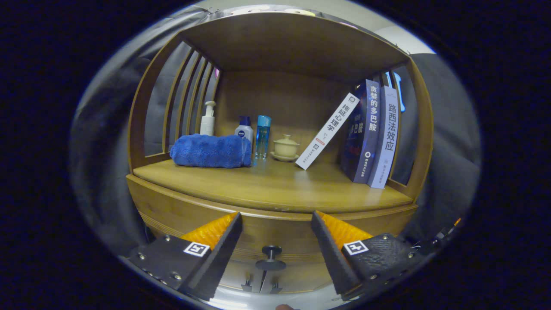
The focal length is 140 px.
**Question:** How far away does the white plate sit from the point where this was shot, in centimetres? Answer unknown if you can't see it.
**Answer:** unknown

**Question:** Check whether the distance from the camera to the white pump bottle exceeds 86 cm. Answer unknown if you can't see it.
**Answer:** No.

